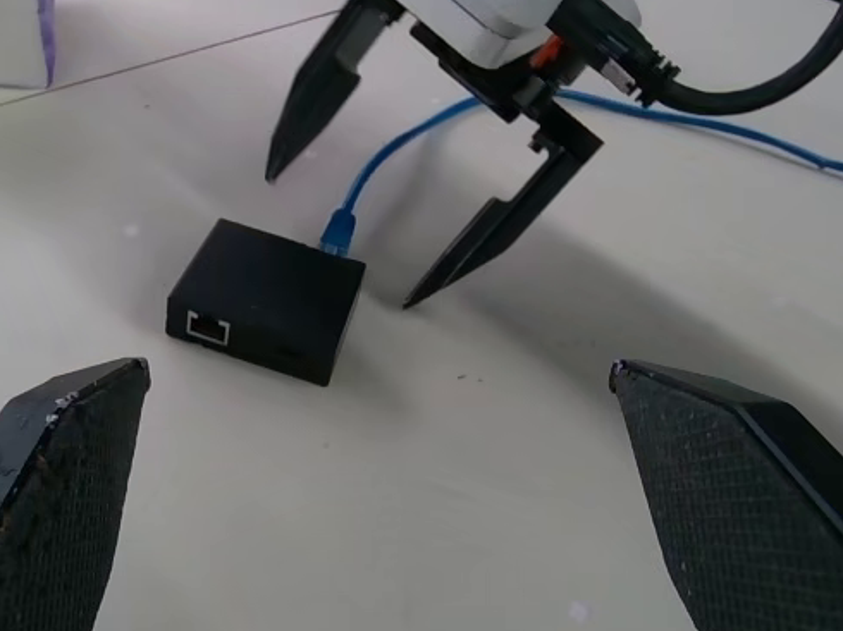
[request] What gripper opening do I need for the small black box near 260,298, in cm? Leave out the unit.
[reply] 5.1
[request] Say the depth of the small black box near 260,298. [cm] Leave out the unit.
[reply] 20.4
